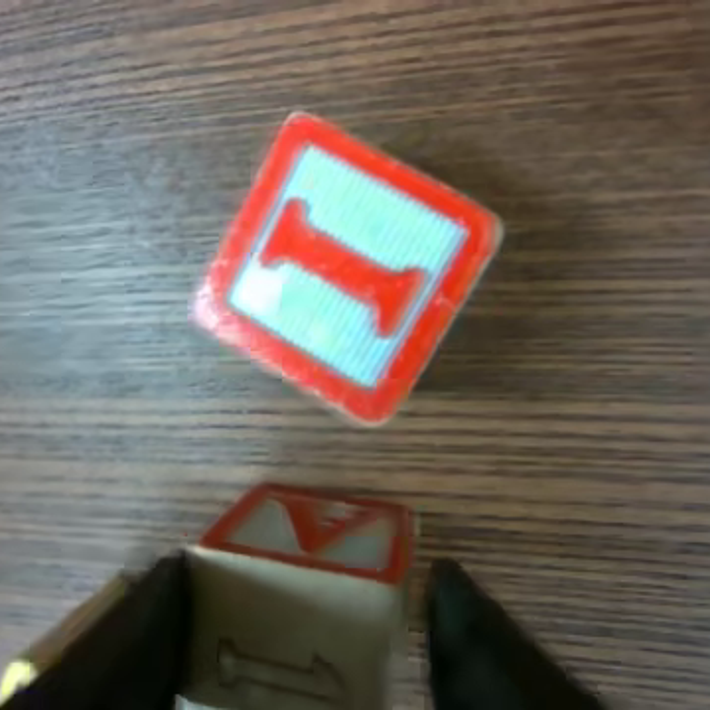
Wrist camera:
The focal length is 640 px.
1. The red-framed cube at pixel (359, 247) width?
It measures about 3.0 centimeters.
